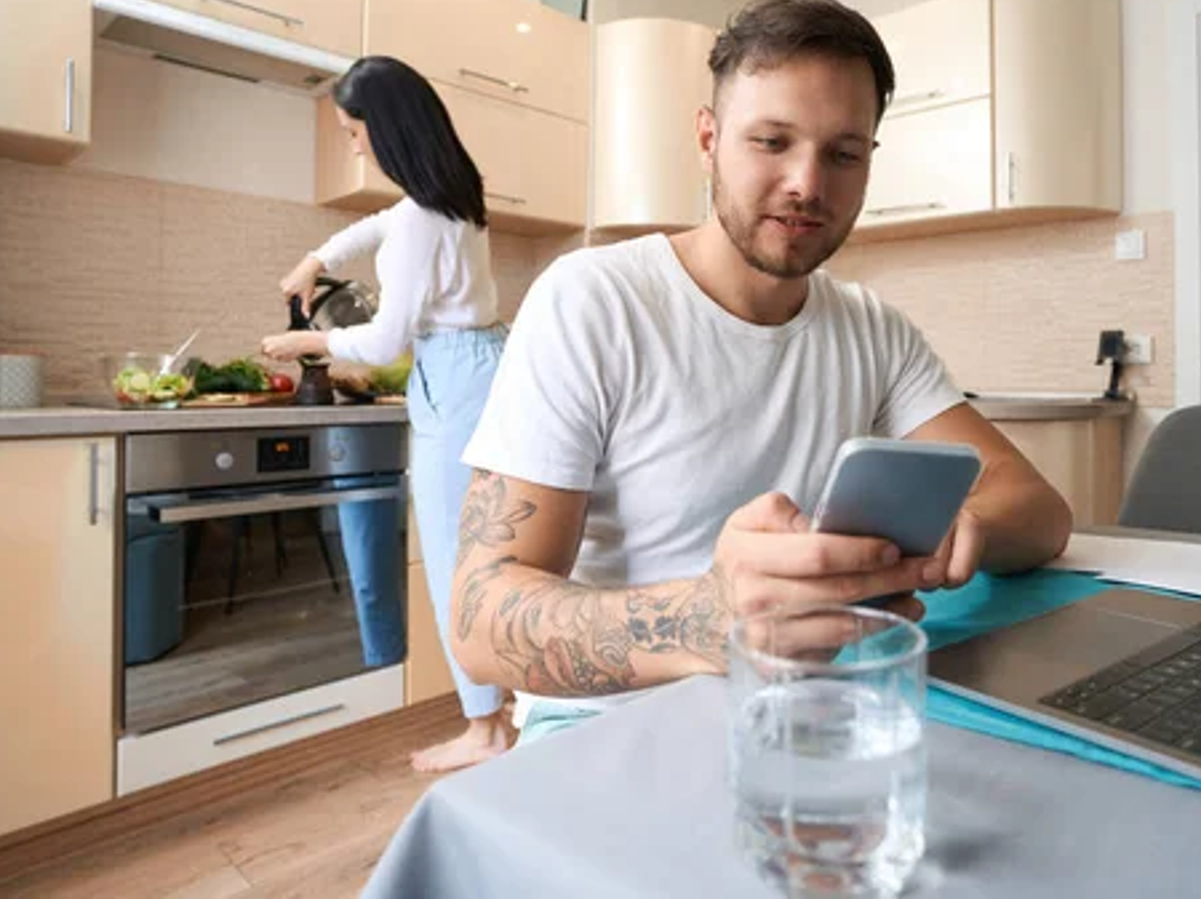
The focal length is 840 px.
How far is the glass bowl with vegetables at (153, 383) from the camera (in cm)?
190.4
